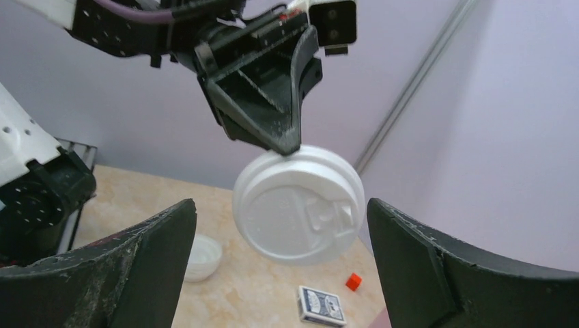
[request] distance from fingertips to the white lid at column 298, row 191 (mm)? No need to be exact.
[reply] 28 mm
